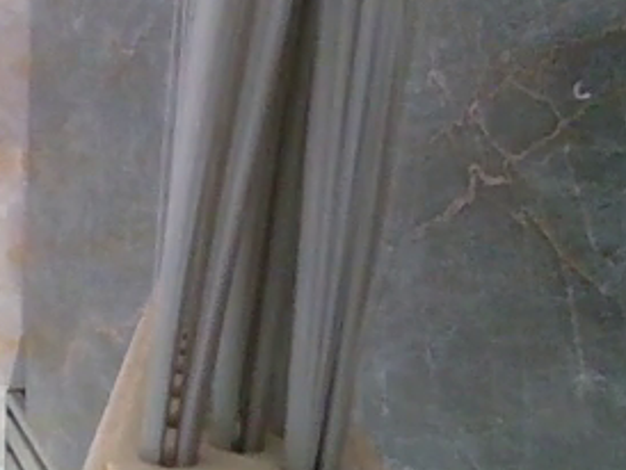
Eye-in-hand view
As the crow flies, the surface at (453,238) to the surface at (291,144) is 17 centimeters.
From the viewpoint of this photo, the surface at (419,256) is 24 centimeters away.
Taking depth into account, the surface at (419,256) and the surface at (522,329) are 4 centimeters apart.
